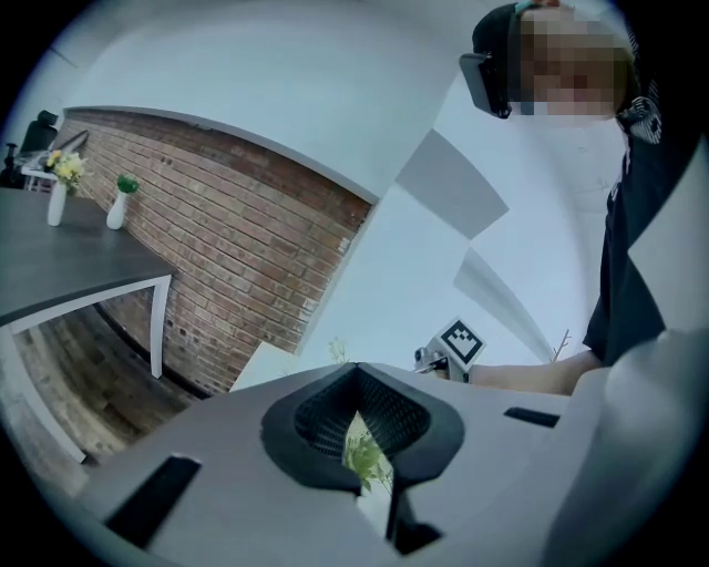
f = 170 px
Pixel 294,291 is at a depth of seven hundred nine millimetres.
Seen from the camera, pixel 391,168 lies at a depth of five hundred fifty-two millimetres.
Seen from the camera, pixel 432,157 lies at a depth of four hundred nineteen millimetres.
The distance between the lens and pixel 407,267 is five hundred seventy-seven millimetres.
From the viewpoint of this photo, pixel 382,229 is five hundred forty millimetres away.
